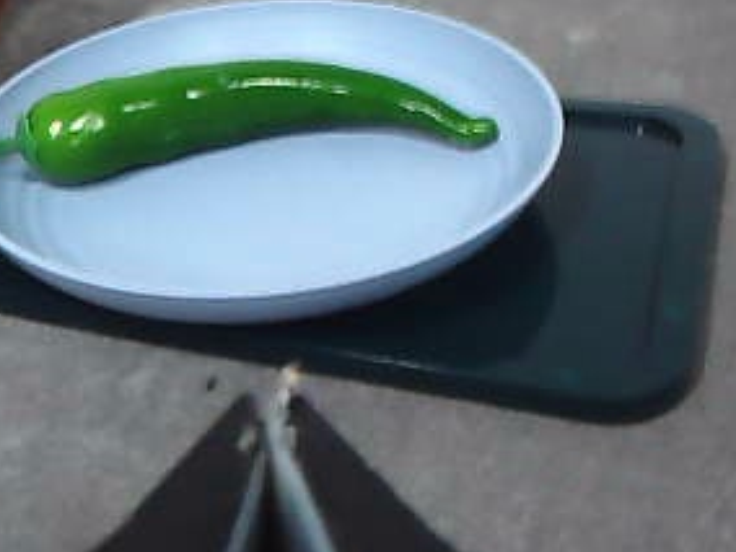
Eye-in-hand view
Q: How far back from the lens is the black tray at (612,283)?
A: Approx. 35.2 cm.
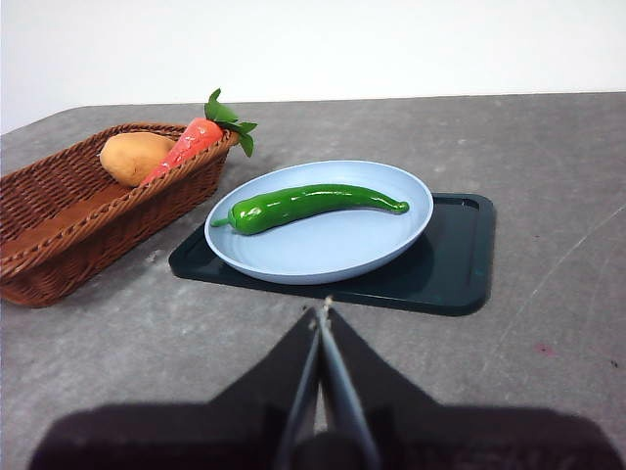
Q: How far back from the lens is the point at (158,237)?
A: Approx. 43.8 cm.
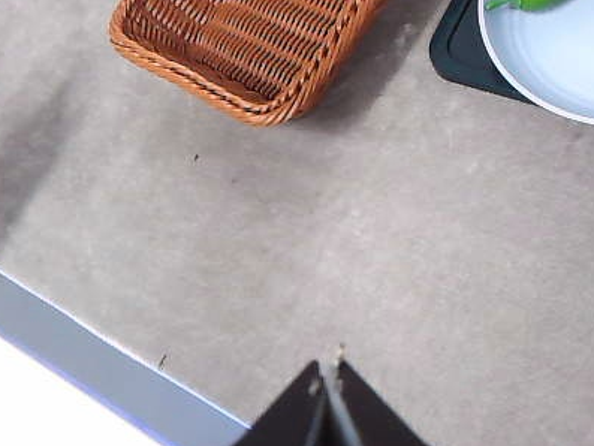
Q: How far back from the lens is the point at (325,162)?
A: Approx. 47.8 cm.
